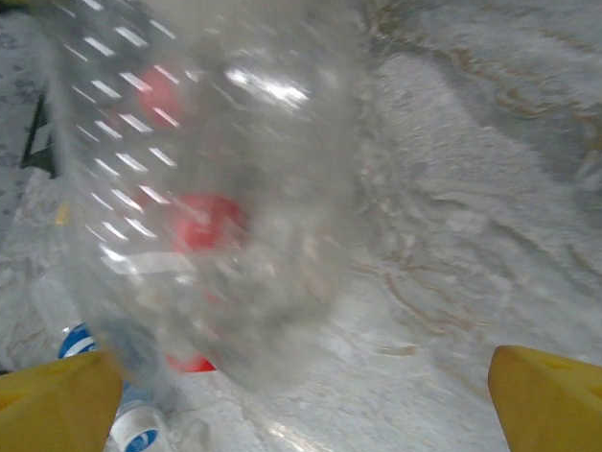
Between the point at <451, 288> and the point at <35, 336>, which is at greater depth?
The point at <35, 336>
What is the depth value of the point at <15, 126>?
About 0.617 m
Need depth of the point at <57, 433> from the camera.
About 0.072 m
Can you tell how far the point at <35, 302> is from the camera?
About 0.483 m
